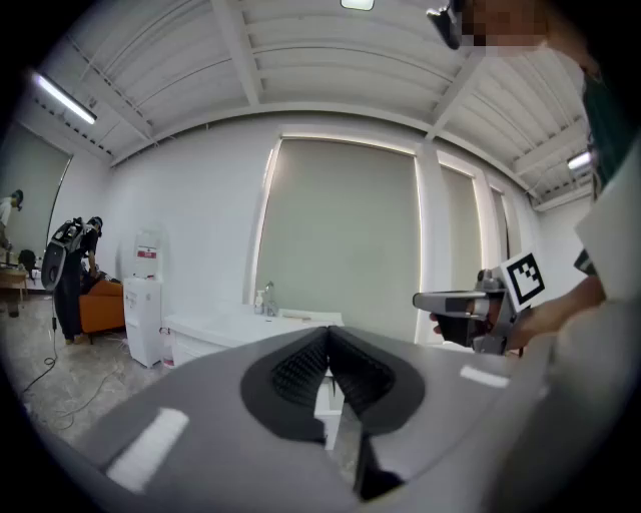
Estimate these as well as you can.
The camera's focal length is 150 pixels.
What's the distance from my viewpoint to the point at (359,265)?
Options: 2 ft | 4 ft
4 ft
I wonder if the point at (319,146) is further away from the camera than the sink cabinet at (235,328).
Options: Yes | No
Yes
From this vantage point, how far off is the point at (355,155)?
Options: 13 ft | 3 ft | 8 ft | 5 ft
5 ft
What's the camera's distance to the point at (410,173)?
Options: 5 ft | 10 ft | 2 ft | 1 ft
5 ft
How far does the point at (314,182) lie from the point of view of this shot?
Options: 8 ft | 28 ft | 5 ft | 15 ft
5 ft
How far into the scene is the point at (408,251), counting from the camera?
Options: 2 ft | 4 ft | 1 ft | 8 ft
4 ft
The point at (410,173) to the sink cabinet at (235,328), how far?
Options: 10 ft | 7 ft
7 ft
